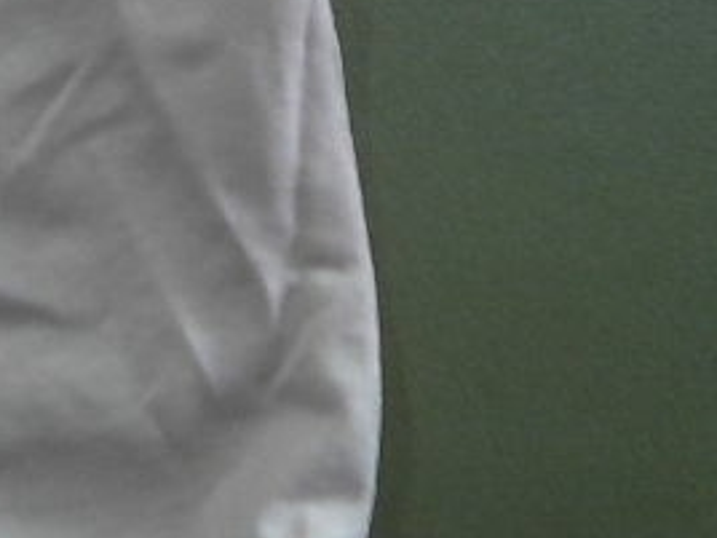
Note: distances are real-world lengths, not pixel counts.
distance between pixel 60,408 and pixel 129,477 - 0.5 inches
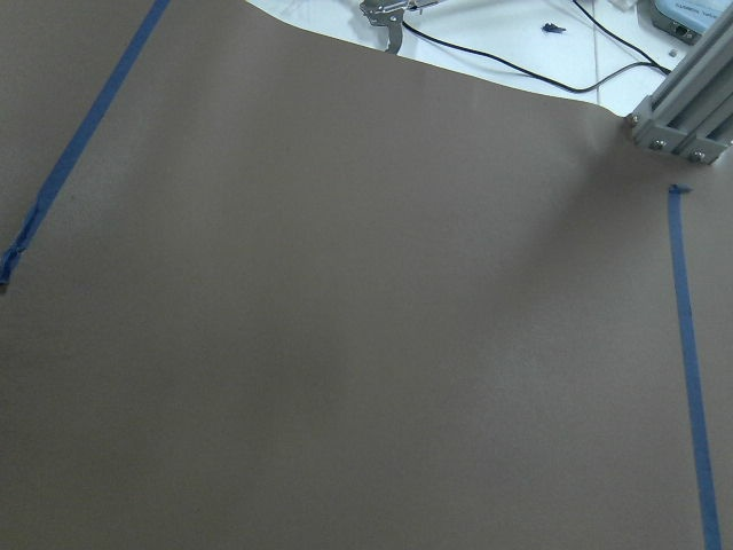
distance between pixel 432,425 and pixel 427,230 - 4.8 inches
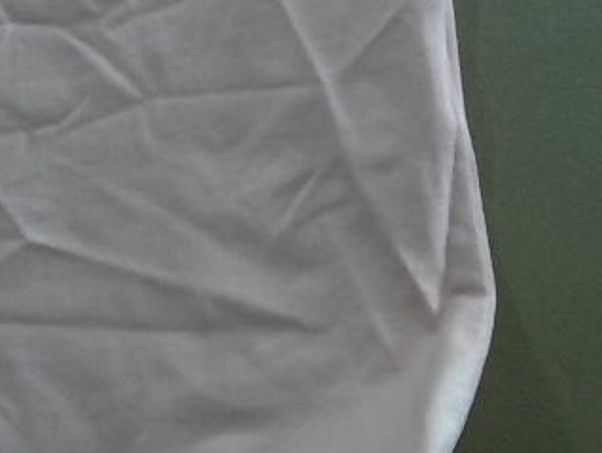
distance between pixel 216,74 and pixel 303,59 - 0.8 inches
